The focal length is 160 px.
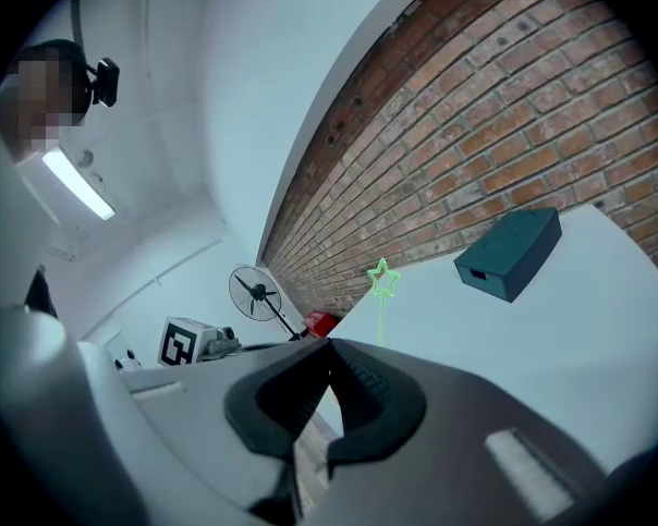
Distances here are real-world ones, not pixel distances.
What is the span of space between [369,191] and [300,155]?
35.9 cm

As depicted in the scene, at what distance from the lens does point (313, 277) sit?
4.690ft

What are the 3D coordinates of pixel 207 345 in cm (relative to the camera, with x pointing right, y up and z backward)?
(-15.0, -10.3, -16.5)

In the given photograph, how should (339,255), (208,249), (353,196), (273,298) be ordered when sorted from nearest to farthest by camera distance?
(353,196), (339,255), (273,298), (208,249)

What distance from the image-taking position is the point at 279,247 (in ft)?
5.437

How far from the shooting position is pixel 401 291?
0.526 metres

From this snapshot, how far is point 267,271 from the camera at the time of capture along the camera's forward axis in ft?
8.166

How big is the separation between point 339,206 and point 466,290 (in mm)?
628

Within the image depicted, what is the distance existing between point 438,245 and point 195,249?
2982 millimetres

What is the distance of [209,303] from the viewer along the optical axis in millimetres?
2112

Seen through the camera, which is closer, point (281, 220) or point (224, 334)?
point (224, 334)

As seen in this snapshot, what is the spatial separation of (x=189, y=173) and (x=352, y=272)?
2.746 metres

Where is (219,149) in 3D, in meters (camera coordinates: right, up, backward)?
(-0.975, 0.999, -1.127)

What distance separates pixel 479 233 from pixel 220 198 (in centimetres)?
259.7

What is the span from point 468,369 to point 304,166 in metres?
0.956

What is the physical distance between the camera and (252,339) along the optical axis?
7.319ft

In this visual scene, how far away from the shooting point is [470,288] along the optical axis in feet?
1.023

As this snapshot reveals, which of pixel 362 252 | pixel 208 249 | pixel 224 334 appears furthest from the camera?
pixel 208 249

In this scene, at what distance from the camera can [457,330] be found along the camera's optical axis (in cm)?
25.2

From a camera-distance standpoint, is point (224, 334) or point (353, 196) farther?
point (353, 196)

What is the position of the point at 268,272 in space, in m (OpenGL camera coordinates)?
(-0.948, -0.155, -2.495)

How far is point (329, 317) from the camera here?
1402 mm

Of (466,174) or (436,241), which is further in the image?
(436,241)
